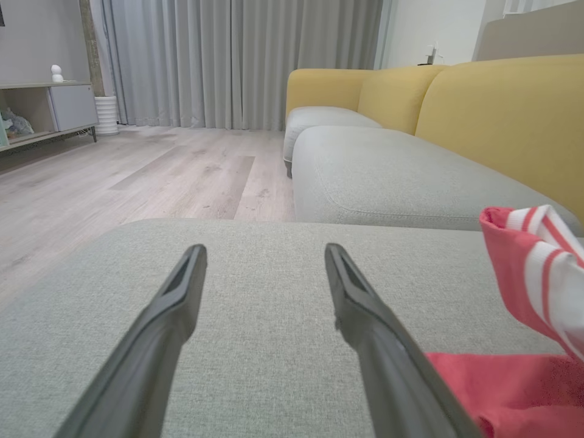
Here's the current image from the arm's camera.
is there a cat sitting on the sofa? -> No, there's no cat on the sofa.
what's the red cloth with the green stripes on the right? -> its stripes are white, not green
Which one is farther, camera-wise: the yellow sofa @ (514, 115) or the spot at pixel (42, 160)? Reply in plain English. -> That's the spot at pixel (42, 160).
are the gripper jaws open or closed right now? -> open
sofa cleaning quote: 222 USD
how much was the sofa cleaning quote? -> The sofa cleaning quote was 222 USD.
